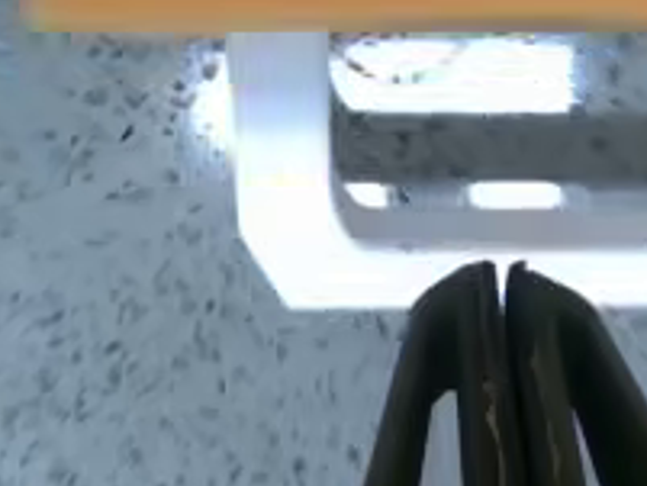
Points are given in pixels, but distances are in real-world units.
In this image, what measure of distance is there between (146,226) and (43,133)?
2.5 cm

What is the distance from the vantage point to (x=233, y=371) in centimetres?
21.5

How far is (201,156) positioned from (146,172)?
0.035 ft

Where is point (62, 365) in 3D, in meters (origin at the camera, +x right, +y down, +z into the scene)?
(-0.052, 0.025, 0.214)

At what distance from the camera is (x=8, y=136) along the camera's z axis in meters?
0.192

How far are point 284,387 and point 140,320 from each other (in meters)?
0.033

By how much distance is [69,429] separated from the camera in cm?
22.2

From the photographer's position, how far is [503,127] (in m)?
0.192

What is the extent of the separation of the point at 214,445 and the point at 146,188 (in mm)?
61

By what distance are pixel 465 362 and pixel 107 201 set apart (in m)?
0.105

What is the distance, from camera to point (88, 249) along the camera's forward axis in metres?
0.202

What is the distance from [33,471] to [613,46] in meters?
0.148

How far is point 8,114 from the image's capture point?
191 millimetres

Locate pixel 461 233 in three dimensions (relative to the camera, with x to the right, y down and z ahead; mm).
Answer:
(26, -2, 193)

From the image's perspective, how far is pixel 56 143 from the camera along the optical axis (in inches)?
7.60

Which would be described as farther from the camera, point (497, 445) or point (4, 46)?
point (4, 46)

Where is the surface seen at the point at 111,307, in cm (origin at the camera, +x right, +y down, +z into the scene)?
(-4.1, 1.3, 20.8)

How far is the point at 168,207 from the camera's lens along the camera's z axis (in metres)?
0.199

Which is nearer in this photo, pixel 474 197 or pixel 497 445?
pixel 497 445

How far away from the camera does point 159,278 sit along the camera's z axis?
8.09 inches
